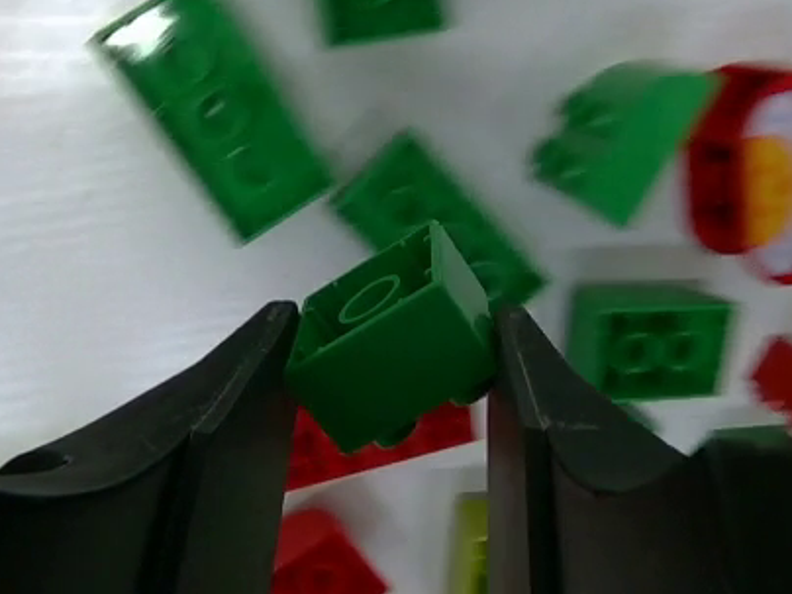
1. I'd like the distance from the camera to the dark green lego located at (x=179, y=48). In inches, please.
Roughly 7.5 inches from the viewpoint.
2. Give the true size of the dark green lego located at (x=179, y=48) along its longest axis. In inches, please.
2.5 inches, roughly.
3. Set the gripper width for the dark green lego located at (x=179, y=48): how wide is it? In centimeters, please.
Approximately 3.0 centimeters.
